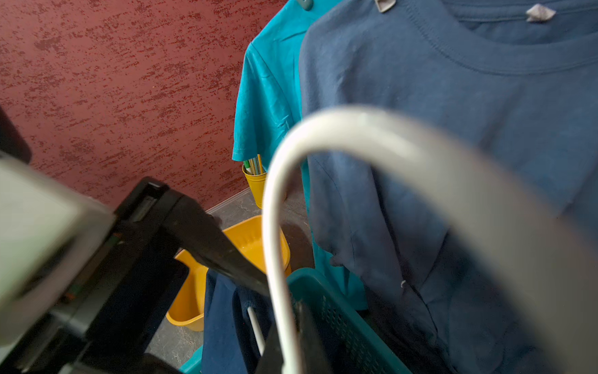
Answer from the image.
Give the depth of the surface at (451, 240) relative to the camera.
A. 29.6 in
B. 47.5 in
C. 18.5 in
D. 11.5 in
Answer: D
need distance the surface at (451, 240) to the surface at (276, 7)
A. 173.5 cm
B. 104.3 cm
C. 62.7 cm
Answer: C
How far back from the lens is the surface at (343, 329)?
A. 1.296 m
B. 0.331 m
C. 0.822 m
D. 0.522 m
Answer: B
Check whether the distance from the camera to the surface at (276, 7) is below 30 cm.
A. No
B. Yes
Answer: A
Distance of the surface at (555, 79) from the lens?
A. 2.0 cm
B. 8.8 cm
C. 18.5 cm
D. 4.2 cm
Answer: C
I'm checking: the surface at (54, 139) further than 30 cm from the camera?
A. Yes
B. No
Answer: A
